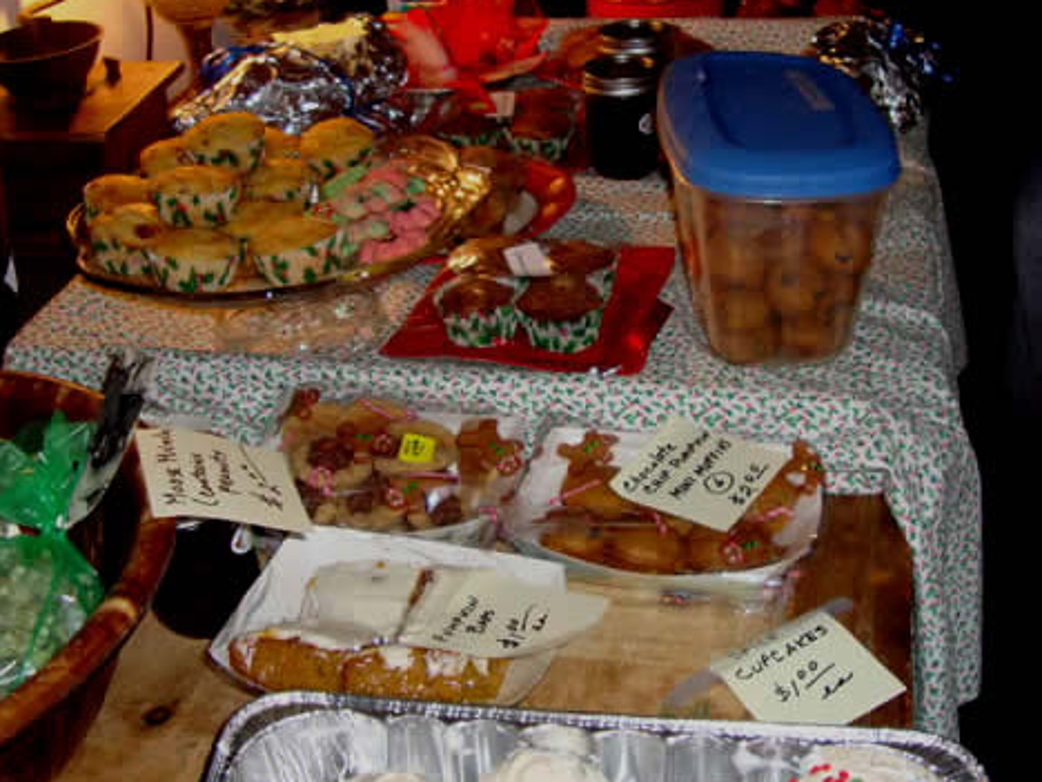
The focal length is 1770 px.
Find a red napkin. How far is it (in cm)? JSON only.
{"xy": [608, 348], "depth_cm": 118.1}
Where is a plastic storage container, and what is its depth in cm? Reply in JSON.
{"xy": [773, 199], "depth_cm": 108.7}
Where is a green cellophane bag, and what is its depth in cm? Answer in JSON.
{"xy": [12, 573], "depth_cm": 93.4}
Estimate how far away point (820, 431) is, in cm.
113.2
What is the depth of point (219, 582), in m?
1.073
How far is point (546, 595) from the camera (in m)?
1.023
